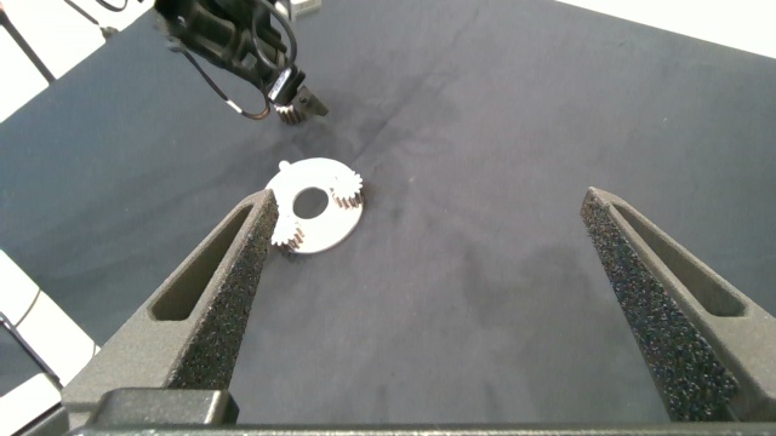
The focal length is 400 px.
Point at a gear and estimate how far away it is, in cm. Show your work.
Location: (348, 183)
Edge pixels: (346, 173), (346, 207)
Size in pixels = 207 - 173 = 34 px
Physical size ≈ 4.3 cm
Distance from the camera = focal length × physical size / size in pixels = 400 × 4.3 / 34 = 50.6 cm
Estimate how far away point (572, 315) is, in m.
0.415
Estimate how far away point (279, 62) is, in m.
0.458
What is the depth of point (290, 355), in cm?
43.1
